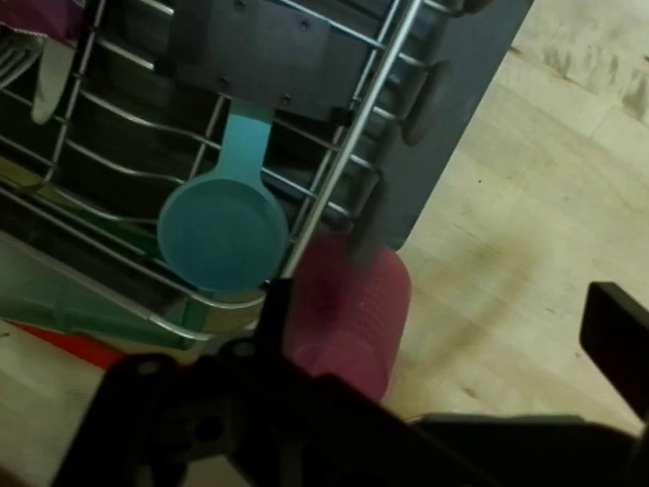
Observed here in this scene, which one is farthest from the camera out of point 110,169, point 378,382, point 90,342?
point 90,342

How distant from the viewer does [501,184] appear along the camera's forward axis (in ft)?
1.122

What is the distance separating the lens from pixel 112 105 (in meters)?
0.341

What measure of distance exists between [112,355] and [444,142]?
0.975ft

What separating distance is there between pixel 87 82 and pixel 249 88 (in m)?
0.144

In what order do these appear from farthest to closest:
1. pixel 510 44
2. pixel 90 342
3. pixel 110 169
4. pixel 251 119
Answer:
pixel 90 342 > pixel 110 169 > pixel 510 44 > pixel 251 119

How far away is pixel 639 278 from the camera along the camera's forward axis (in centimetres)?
33.7

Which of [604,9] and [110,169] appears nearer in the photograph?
[604,9]

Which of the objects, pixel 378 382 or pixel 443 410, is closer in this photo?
pixel 378 382

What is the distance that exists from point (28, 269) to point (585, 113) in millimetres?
353

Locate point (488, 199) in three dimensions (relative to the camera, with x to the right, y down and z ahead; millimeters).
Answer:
(106, -28, 346)

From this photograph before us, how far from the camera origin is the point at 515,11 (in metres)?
0.302

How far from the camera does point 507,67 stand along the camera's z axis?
1.068 feet

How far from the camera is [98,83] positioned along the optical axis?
1.110ft

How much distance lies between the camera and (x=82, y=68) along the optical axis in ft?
1.087

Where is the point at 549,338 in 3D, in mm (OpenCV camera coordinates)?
(151, 64, 357)

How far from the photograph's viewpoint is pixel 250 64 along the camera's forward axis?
0.249m

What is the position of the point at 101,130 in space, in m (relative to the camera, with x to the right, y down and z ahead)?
(-0.142, -0.072, 0.345)

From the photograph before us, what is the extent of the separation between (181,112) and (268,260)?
0.373 feet

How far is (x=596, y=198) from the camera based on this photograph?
0.332 m

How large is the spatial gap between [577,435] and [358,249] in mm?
148
